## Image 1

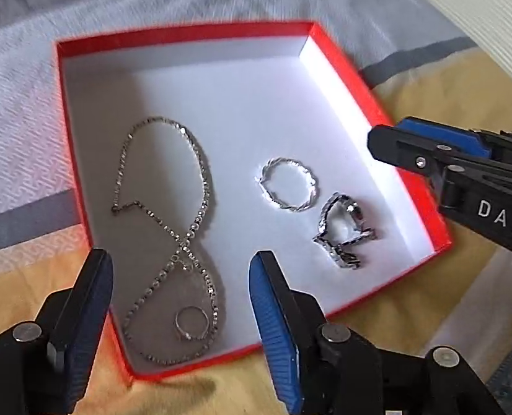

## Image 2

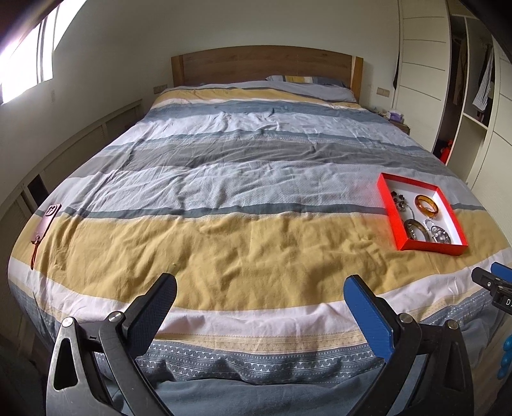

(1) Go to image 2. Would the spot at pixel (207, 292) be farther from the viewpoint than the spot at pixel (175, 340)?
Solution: Yes.
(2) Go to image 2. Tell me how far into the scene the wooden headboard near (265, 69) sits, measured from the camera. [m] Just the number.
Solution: 1.439
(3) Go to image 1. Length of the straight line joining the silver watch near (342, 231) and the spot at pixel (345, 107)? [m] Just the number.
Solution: 0.102
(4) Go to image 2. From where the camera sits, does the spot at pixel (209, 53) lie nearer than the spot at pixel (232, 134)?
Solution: No.
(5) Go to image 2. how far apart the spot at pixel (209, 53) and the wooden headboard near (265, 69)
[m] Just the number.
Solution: 0.560
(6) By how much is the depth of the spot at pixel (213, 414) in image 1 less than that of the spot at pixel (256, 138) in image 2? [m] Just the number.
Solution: 0.456
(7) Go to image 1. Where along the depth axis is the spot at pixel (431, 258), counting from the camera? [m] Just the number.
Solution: 0.219
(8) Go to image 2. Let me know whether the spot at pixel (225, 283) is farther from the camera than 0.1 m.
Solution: Yes.
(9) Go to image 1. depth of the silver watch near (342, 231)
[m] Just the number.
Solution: 0.245
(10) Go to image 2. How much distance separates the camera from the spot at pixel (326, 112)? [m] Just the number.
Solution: 0.992
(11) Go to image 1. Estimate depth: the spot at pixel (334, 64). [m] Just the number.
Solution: 0.281
